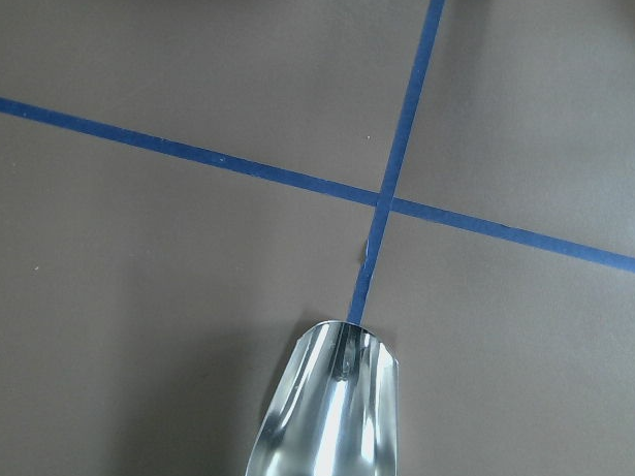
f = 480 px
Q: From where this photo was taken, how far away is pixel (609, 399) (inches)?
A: Around 13.5in.
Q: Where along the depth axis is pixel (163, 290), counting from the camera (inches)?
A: Around 13.2in.
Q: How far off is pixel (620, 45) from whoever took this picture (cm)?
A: Around 33.4cm.
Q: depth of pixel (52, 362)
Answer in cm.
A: Around 33.7cm.
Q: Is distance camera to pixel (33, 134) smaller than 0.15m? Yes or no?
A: No.
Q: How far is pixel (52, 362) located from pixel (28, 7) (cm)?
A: Around 24.7cm.
